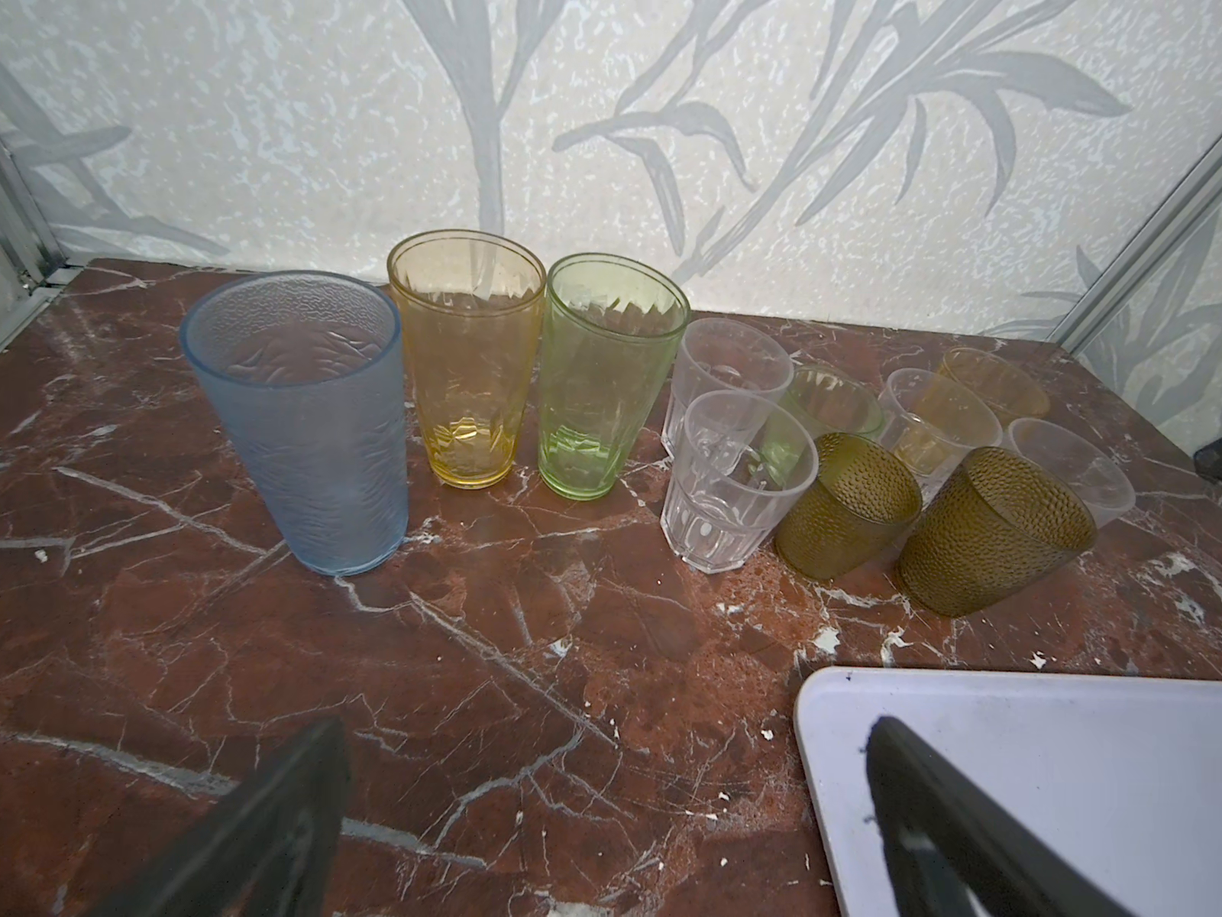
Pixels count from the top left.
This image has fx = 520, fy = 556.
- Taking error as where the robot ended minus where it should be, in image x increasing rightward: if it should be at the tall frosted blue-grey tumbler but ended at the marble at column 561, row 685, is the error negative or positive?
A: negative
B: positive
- B
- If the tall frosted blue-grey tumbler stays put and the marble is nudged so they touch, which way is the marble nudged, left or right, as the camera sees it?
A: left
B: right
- A
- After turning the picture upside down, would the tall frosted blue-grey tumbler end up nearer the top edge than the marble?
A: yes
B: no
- B
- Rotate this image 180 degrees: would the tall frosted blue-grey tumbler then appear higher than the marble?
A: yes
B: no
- B
